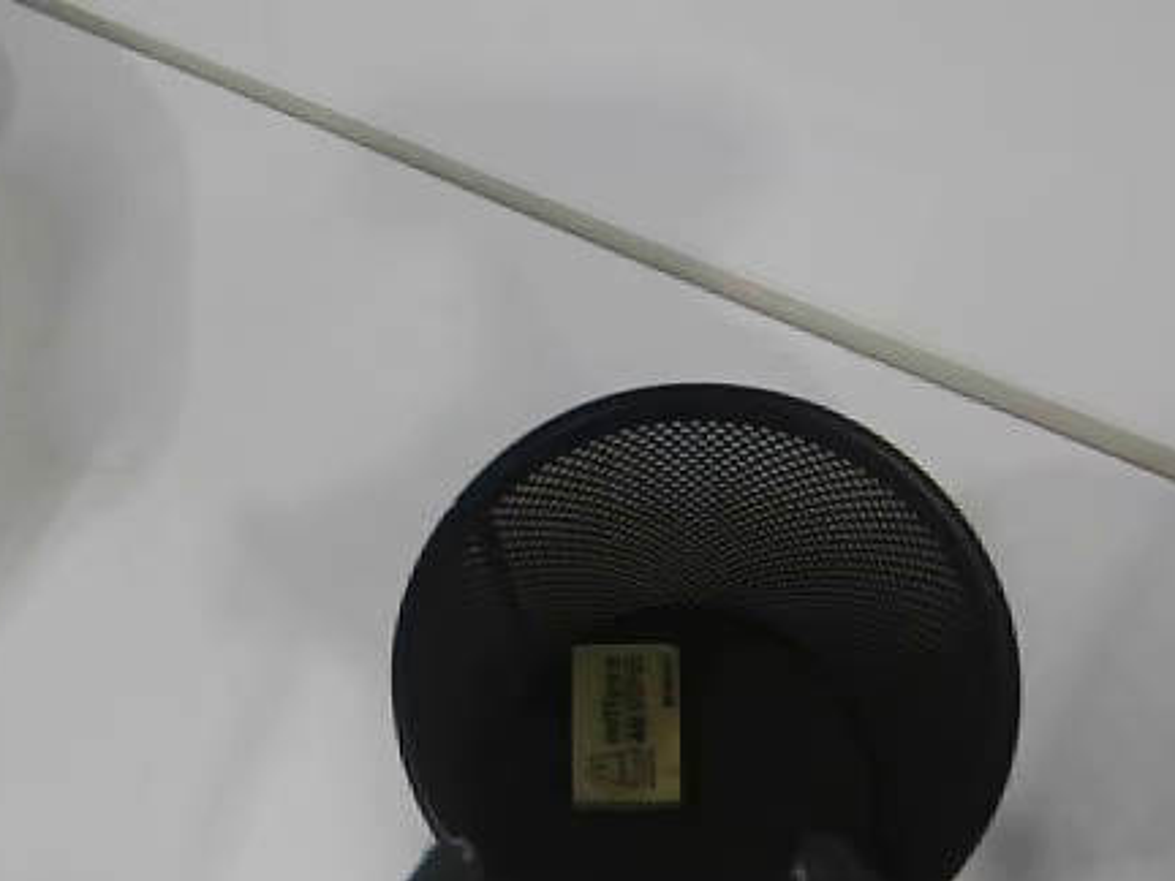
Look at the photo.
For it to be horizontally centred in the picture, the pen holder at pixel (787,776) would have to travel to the left.
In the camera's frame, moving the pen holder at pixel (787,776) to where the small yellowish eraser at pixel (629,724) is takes 3.2 cm left, 1.1 cm up and 0.7 cm back.
